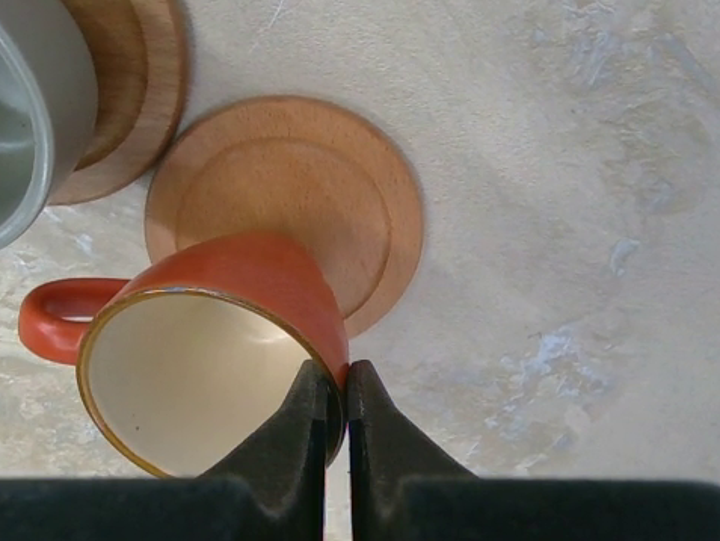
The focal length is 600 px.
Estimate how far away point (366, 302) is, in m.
0.206
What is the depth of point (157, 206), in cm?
18.4
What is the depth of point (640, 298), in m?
0.220
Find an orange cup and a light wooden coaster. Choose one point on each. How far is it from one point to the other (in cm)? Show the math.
Orange cup: pixel (190, 351), depth ≈ 16.9 cm
Light wooden coaster: pixel (298, 166), depth ≈ 18.0 cm
Offset in the image plane ≈ 6.3 cm
Depth offset = 18.0 - 16.9 = 1.1 cm
Total distance = √(offset in the image plane² + depth offset²) = √(6.3² + 1.1²) = 6.4 cm
